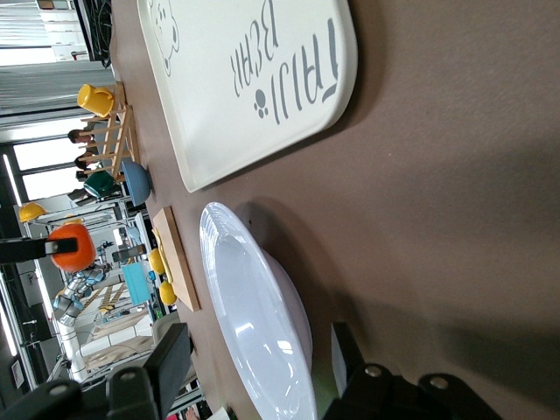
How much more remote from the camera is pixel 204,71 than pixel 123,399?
about 218 millimetres

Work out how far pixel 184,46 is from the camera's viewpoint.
about 348 millimetres

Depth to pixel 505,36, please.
about 97 millimetres

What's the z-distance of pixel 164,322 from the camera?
about 1757 millimetres

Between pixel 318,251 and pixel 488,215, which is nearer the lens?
pixel 488,215

